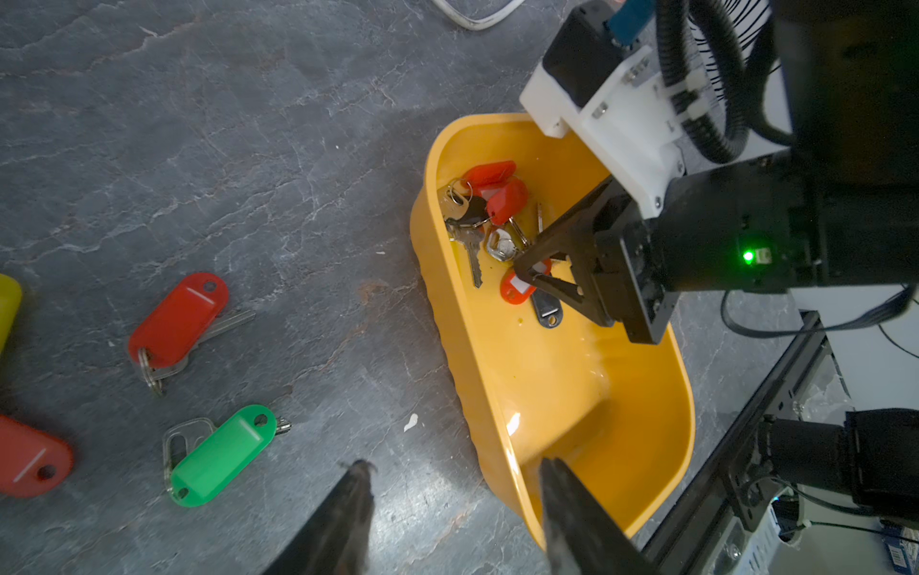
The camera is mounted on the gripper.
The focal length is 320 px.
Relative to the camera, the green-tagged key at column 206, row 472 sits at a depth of 0.152 metres.
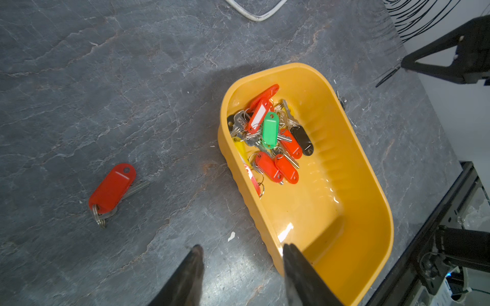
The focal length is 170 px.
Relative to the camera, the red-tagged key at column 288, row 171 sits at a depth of 0.241 metres.
